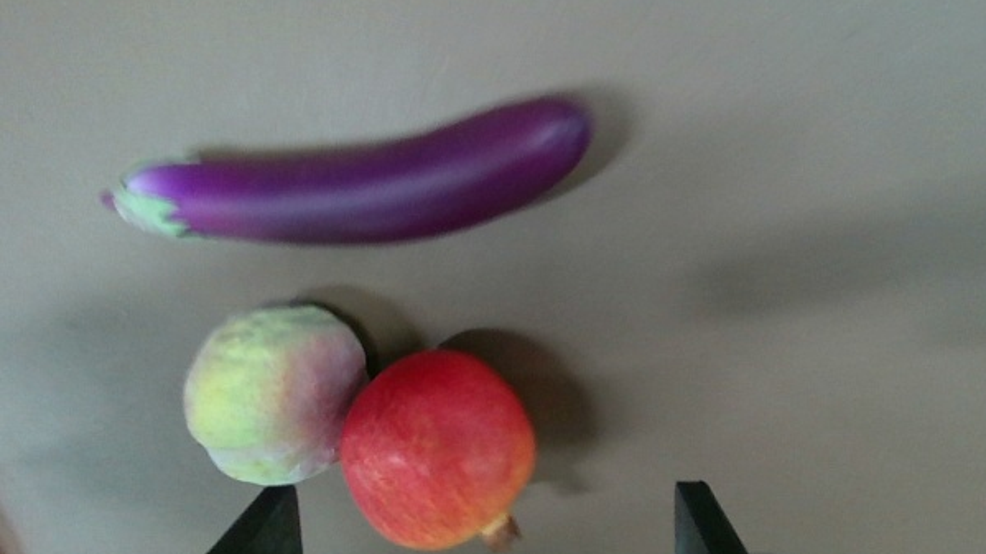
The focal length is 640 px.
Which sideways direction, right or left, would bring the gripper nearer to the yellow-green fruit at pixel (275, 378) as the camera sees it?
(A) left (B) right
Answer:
A
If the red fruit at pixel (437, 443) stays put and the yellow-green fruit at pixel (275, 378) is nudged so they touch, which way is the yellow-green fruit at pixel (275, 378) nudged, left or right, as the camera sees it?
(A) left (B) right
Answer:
B
